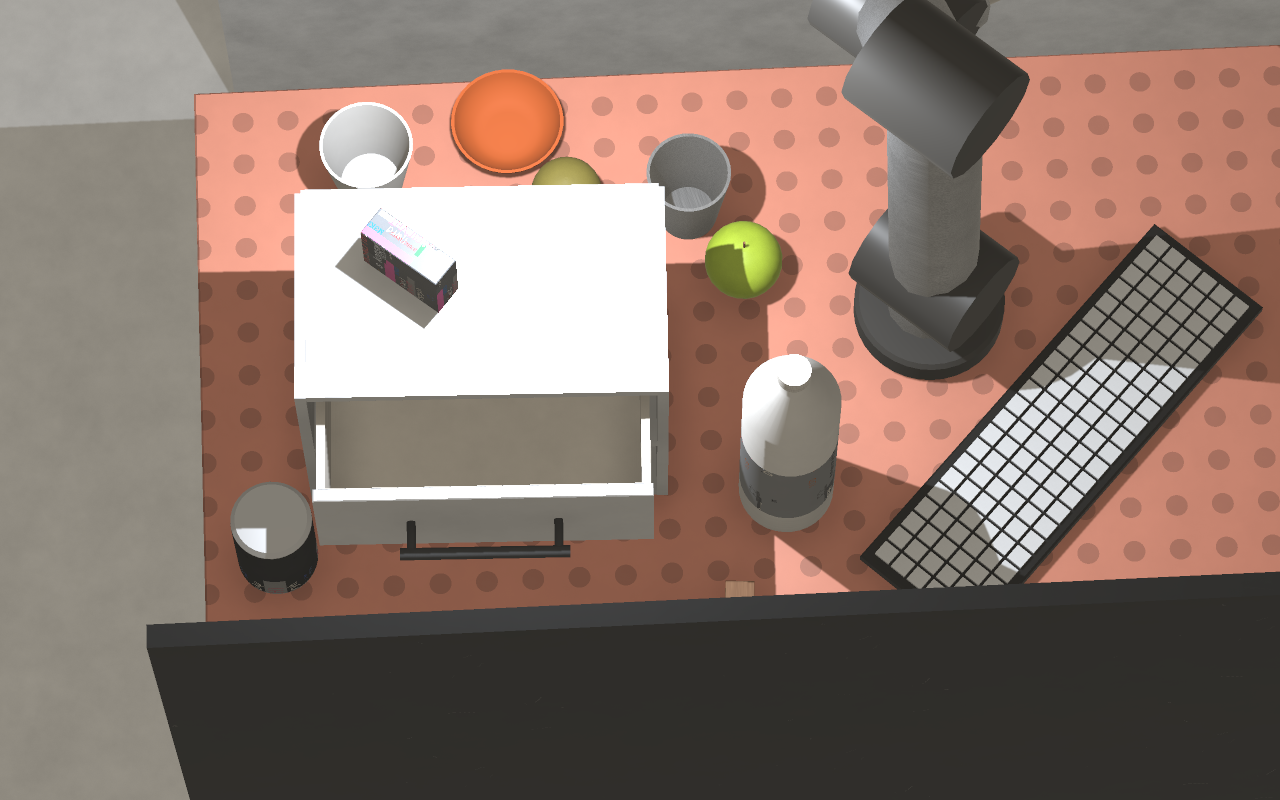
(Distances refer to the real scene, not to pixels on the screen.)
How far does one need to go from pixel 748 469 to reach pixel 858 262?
0.722 ft

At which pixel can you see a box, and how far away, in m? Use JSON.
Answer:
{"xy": [409, 260], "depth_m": 4.789}

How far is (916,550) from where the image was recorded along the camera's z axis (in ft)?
16.545

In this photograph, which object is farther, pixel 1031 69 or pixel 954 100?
pixel 1031 69

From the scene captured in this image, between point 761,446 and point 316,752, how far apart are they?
487 mm

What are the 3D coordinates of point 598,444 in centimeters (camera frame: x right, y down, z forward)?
(-3.7, 4.0, 494.2)

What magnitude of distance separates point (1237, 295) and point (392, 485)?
0.828 m

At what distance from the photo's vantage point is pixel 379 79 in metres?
6.081

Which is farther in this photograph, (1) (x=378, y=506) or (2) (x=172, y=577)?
(2) (x=172, y=577)

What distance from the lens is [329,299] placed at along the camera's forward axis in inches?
190.98

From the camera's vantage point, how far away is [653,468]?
16.661 ft

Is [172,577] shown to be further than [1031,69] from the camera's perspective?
Yes

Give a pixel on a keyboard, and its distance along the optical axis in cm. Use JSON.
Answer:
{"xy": [1067, 423], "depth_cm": 508.9}

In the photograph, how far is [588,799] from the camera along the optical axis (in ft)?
16.173

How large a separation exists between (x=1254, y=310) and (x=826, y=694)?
2.326 ft

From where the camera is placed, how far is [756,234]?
5.101m

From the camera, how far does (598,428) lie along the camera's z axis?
194.77 inches

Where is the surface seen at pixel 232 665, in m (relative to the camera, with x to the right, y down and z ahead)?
(-0.335, 0.218, 4.504)

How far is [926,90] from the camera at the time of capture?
14.832 feet
